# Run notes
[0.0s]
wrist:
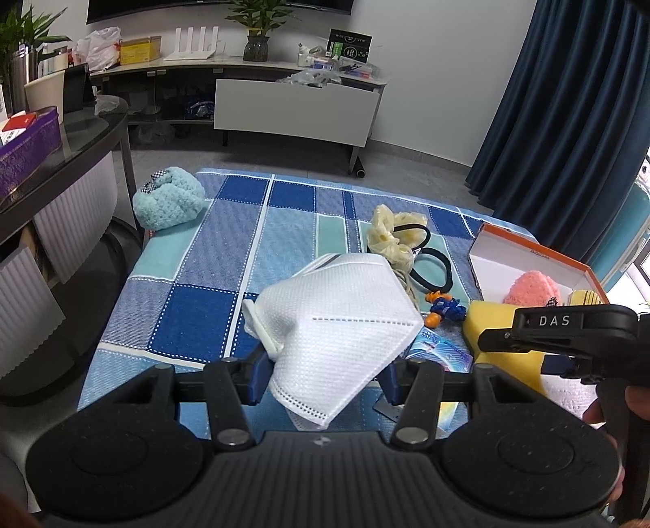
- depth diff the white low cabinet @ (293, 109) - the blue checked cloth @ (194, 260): 725 millimetres
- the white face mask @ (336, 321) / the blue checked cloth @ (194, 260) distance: 194 millimetres
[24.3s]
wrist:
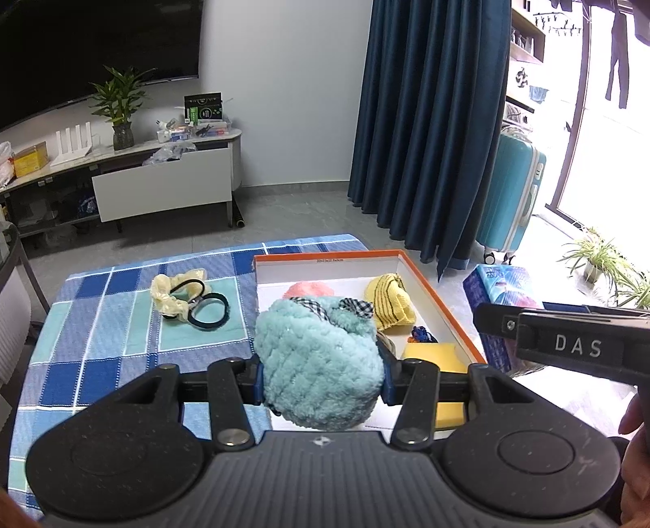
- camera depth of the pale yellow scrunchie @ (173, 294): 381 millimetres
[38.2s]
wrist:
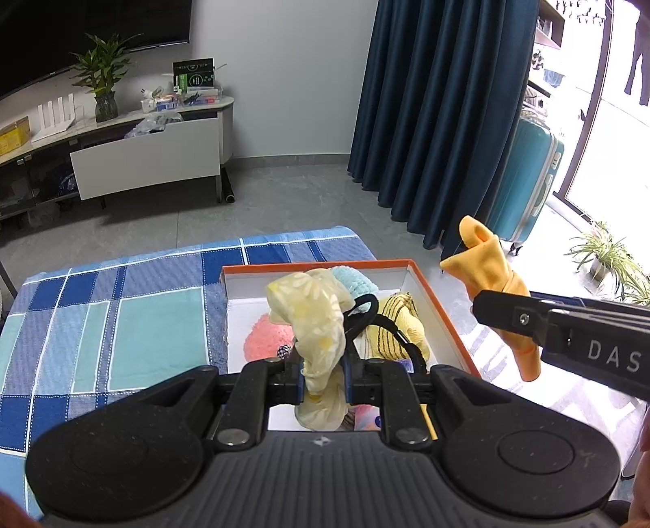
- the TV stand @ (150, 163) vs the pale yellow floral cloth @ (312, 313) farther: The TV stand
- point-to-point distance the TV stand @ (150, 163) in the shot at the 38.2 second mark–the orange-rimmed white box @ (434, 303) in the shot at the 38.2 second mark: 1072 millimetres
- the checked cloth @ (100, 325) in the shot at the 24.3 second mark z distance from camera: 337 millimetres
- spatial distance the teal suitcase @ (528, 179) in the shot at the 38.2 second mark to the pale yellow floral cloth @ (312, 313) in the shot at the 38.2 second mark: 1292 millimetres
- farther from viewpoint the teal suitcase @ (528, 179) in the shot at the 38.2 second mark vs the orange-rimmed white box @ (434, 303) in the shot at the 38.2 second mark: The teal suitcase
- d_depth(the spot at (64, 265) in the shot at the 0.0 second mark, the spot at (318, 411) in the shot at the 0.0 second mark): 254 millimetres
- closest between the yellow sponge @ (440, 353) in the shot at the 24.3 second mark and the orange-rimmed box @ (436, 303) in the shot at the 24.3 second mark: The yellow sponge
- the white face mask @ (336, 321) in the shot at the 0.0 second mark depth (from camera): 114 millimetres
